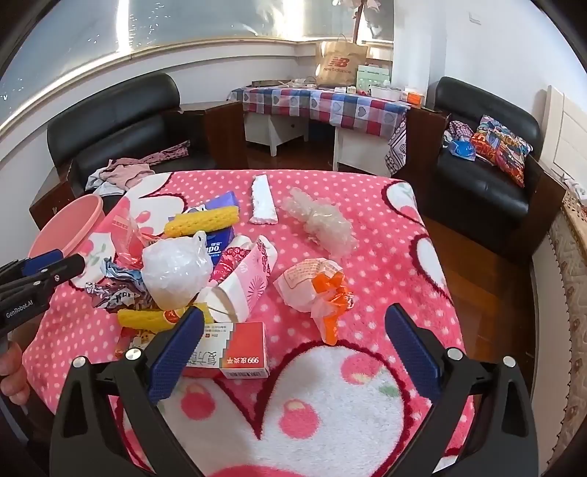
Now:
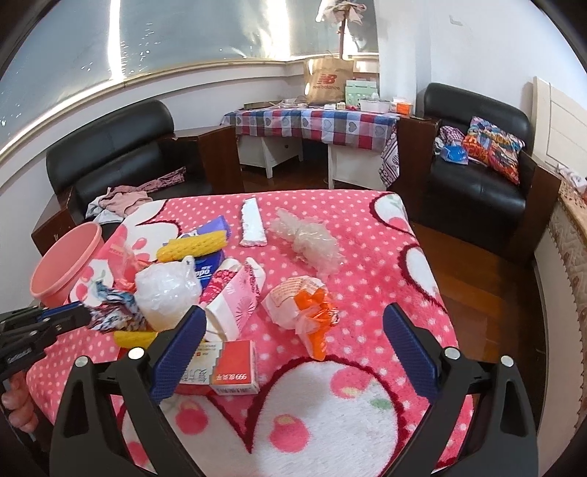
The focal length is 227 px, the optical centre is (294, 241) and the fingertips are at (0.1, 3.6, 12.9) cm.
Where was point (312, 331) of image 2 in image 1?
[329, 315]
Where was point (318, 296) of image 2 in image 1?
[336, 280]
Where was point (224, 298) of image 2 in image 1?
[237, 277]
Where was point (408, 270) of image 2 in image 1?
[418, 260]
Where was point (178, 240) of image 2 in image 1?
[185, 214]
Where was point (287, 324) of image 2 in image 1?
[301, 306]
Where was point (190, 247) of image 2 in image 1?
[200, 222]
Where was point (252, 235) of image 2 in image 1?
[263, 212]
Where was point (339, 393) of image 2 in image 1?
[349, 378]
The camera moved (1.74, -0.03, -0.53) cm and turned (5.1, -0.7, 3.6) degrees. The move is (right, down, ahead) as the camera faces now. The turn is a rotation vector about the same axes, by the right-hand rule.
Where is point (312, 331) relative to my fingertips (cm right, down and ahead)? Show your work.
Same point in image 1: (329, 315)
Lens distortion: small
Corrected for the turn = (329, 315) rotated by (-5.1, 0.7, -3.6) degrees = (338, 336)
Disparity in x = 338 - 312 = 26 px
Pixels from centre = 338 - 294 = 44 px
Depth = (focal length × move right - pixels from centre × move ahead) / disparity = (227 × 1.74 - 44 × (-0.53)) / 26 = (394.98 - (-23.32)) / 26 = 418.3 / 26 = 16.1 cm
Right of the camera ≈ 1.4 cm
Down from the camera ≈ 6.7 cm
From the fingertips = (right, down, depth) - fingertips = (1.4, 6.7, 16.1) - (0.1, 3.6, 12.9) = (1.3, 3.1, 3.2) cm
Between the fingers? no
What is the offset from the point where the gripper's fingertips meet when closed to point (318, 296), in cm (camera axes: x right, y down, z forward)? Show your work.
Same point in image 1: (336, 280)
Lens distortion: small
Corrected for the turn = (336, 280) rotated by (-5.1, 0.7, -3.6) degrees = (343, 298)
Disparity in x = 343 - 318 = 25 px
Pixels from centre = 343 - 294 = 49 px
Depth = (focal length × move right - pixels from centre × move ahead) / disparity = (227 × 1.74 - 49 × (-0.53)) / 25 = (394.98 - (-25.97)) / 25 = 420.95 / 25 = 16.8 cm
Right of the camera = (x - centre x) × depth / focal length = (318 - 294) × 16.8 / 227 = 1.8 cm
Down from the camera = (y - centre y) × depth / focal length = (296 - 241) × 16.8 / 227 = 4.1 cm
From the fingertips = (right, down, depth) - fingertips = (1.8, 4.1, 16.8) - (0.1, 3.6, 12.9) = (1.7, 0.5, 3.9) cm
Between the fingers? no
